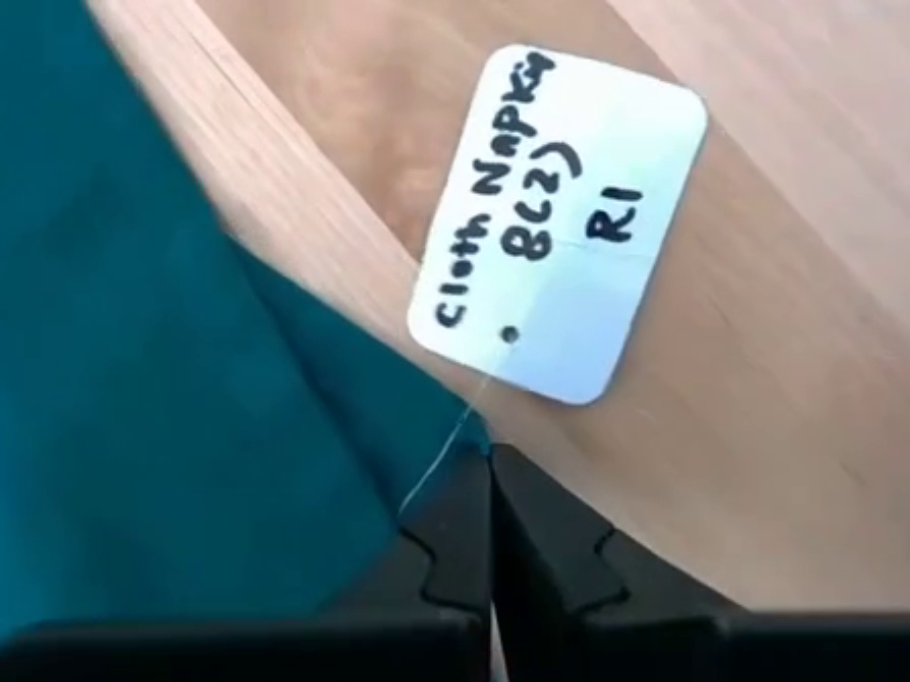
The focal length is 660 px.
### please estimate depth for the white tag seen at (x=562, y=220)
104 mm

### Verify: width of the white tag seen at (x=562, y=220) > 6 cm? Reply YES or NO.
NO

